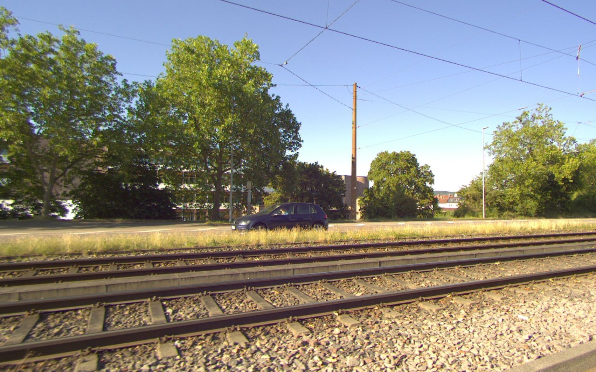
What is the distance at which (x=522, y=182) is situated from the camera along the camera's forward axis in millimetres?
44960

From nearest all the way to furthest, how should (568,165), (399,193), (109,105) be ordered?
(109,105) < (399,193) < (568,165)

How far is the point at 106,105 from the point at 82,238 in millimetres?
18119

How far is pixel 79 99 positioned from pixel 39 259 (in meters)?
17.5

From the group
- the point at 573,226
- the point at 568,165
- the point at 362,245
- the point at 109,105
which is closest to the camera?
the point at 362,245

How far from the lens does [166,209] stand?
26.8m

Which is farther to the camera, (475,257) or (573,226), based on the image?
(573,226)

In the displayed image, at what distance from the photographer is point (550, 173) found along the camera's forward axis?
49.1 m

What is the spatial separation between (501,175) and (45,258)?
5008cm

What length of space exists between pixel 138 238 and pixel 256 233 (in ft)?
11.0

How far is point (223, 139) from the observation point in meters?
26.0

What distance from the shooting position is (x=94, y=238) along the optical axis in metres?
8.45

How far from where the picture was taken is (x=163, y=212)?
27.3 m

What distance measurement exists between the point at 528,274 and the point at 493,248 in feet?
10.2

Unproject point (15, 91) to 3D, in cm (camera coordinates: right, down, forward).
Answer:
(-1472, -475, 1824)

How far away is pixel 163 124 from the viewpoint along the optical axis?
2130cm

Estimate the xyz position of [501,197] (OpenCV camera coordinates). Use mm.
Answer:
(25985, 1375, 43754)

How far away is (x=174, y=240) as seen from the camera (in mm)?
9444

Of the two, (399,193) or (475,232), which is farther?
(399,193)

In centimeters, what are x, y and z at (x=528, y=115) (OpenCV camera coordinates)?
(3003, -888, 4487)

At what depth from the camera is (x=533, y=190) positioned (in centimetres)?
4559

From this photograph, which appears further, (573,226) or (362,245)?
(573,226)

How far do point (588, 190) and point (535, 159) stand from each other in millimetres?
19425
